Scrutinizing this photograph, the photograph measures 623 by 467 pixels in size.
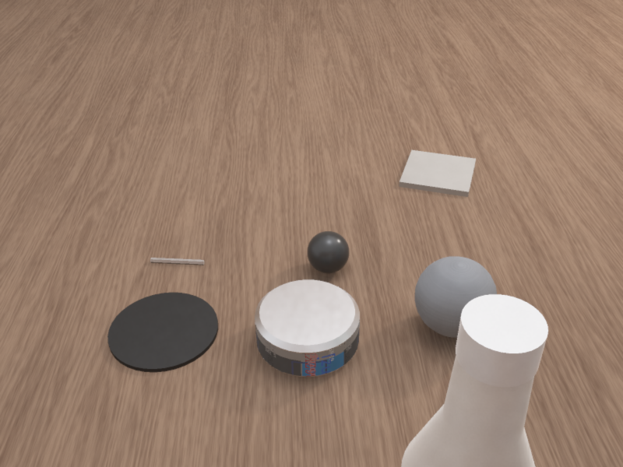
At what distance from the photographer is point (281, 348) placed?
19.56 inches

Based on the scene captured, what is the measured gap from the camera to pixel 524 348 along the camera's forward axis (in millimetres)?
221

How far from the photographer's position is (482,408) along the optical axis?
0.782 ft

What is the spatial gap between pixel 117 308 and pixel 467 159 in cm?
43.7

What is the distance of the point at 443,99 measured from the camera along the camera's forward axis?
0.930m

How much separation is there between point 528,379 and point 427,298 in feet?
0.946

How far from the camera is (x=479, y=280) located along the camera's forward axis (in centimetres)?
51.2

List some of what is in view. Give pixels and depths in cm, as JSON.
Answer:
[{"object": "can", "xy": [307, 328], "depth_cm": 50.9}, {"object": "ball", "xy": [328, 252], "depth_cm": 59.2}]

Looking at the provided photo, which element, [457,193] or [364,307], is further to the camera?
[457,193]

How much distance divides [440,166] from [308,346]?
350mm

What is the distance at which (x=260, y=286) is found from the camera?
0.604 metres

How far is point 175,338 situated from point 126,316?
0.180 feet

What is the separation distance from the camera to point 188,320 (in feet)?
1.844

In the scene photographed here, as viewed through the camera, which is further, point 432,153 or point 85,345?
point 432,153

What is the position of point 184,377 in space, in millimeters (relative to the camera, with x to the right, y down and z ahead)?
(-100, 114, 515)

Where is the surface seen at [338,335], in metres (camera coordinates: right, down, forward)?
(0.021, 0.079, 0.501)

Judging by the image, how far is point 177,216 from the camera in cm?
69.7

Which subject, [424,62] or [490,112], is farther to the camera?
[424,62]
